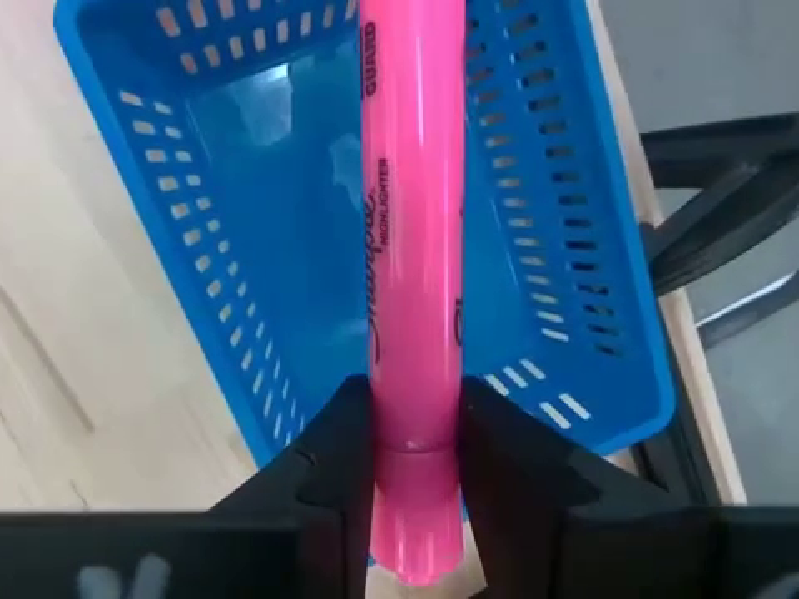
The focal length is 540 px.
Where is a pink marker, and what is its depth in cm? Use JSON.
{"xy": [410, 27], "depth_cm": 8.4}
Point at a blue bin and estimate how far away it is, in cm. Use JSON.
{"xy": [217, 77], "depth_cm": 16.4}
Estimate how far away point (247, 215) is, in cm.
17.6
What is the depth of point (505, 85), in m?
0.157
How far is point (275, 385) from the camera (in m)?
0.164
